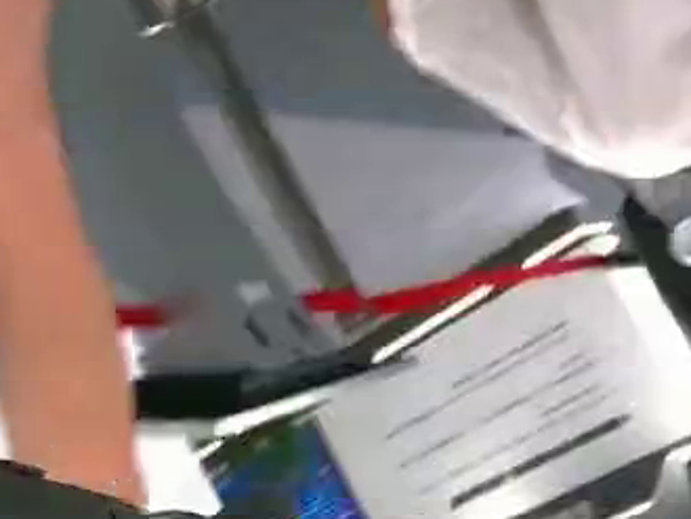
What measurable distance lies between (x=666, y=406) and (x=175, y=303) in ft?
21.170

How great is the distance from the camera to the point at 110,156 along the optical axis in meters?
1.297

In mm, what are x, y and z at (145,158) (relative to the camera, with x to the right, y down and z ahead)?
(-278, -140, 1311)

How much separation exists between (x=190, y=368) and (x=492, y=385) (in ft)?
21.316

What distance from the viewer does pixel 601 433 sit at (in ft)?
23.421

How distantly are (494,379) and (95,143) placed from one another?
21.253 ft

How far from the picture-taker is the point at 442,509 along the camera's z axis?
761.4 cm

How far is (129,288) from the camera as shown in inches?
49.97

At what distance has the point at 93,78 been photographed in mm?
1337

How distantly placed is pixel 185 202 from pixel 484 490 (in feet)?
21.827

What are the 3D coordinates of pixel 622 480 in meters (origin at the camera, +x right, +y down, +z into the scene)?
(2.230, 1.773, 7.070)

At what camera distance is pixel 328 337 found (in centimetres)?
134.1

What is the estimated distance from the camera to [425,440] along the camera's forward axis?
7674 mm

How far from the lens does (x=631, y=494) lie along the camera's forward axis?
23.097ft

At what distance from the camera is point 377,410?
7.825m

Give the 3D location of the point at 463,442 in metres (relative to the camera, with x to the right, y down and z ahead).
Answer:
(1.001, 1.550, 7.561)

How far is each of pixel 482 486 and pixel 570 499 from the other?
741mm
